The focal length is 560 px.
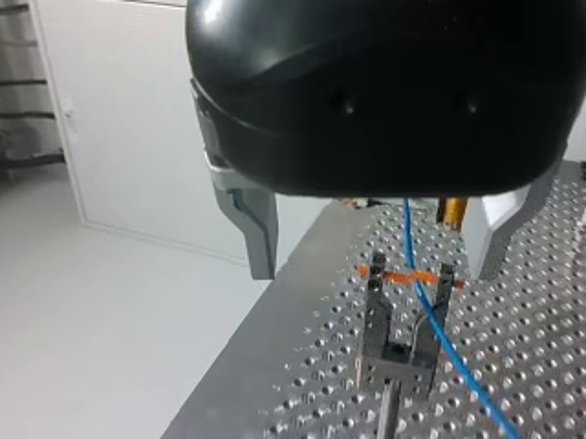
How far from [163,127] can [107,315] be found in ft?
1.666

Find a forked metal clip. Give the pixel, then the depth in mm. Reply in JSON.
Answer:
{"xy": [398, 352], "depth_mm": 228}

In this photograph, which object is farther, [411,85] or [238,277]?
[238,277]

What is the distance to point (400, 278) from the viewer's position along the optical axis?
0.207 meters

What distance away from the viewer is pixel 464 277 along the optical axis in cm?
46.8

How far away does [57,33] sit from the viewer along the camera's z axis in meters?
1.468

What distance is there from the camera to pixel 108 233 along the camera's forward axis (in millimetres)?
1775

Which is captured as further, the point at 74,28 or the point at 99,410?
the point at 74,28

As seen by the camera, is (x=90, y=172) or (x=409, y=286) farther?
(x=90, y=172)

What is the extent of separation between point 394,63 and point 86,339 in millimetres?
1440

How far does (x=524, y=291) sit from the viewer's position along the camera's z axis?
0.456m

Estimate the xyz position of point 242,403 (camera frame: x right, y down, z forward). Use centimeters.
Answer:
(-3.2, 11.8, 35.7)

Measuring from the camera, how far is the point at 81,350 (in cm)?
135.2

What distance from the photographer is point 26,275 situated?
1.595m

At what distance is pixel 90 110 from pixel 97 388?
2.437ft

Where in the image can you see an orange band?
(394,273)

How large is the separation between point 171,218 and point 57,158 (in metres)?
0.591

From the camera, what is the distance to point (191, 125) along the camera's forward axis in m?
1.454

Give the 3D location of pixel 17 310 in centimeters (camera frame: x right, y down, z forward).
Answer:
(-70.2, 23.3, 147.4)
